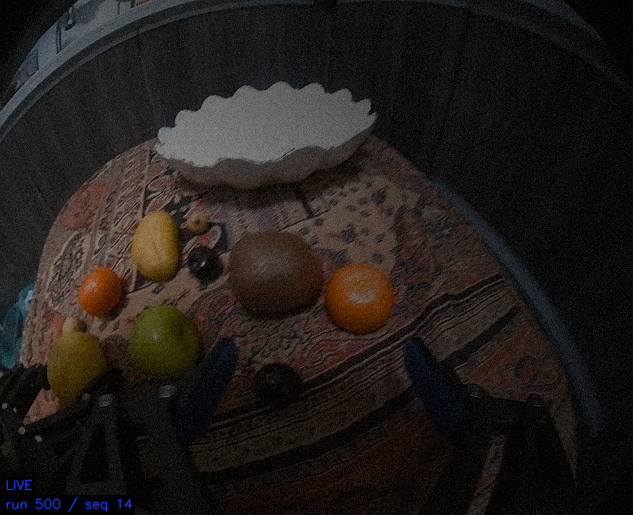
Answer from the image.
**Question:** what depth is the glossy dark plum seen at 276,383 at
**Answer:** roughly 0.126 m

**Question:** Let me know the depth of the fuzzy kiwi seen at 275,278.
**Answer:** roughly 0.146 m

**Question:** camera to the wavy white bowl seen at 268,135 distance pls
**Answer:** roughly 0.328 m

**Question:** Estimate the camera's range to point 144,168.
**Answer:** roughly 0.298 m

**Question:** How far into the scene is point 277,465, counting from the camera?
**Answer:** roughly 0.113 m

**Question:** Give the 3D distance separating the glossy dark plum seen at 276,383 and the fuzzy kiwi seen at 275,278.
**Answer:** roughly 0.062 m

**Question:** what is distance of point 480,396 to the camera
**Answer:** roughly 0.063 m

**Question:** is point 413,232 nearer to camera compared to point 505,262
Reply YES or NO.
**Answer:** YES

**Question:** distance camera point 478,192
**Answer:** roughly 0.305 m

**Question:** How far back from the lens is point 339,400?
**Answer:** roughly 0.139 m

